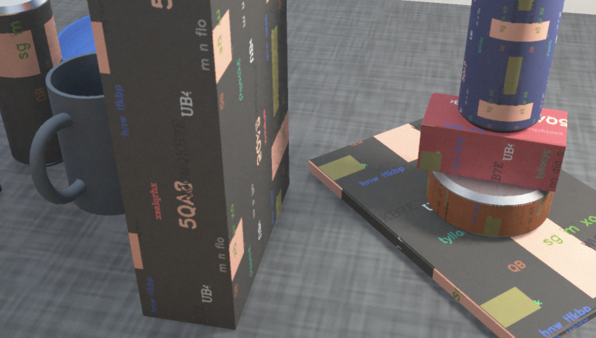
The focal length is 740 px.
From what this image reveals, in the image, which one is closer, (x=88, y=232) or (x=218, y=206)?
(x=218, y=206)

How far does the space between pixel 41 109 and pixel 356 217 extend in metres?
0.25

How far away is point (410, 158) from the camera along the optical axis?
57.5cm

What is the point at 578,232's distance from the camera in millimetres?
501

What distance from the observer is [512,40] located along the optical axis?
0.43m

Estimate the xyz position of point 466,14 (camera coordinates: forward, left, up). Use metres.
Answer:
(0.826, -0.188, 0.172)

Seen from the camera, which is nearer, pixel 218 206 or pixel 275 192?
pixel 218 206

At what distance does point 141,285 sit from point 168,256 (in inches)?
1.28

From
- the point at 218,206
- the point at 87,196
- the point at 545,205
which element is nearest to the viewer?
the point at 218,206

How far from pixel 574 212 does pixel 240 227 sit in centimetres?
24.6

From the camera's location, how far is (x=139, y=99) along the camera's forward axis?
361 millimetres

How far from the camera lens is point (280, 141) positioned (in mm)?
511

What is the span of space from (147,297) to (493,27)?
258 mm

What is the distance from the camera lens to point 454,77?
0.70 m

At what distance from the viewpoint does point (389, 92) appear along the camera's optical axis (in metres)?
0.68

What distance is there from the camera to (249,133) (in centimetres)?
42.1

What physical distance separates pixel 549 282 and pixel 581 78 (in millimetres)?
306

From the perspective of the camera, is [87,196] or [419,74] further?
[419,74]

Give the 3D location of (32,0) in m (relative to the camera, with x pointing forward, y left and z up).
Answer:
(0.517, 0.185, 0.118)

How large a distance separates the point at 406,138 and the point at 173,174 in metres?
0.27

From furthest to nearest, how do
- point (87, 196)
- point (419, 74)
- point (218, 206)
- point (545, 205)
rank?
point (419, 74) > point (87, 196) > point (545, 205) > point (218, 206)

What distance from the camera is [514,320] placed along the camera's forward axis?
43.5 cm

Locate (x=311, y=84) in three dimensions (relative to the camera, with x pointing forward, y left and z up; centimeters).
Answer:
(69.3, -1.3, 7.9)
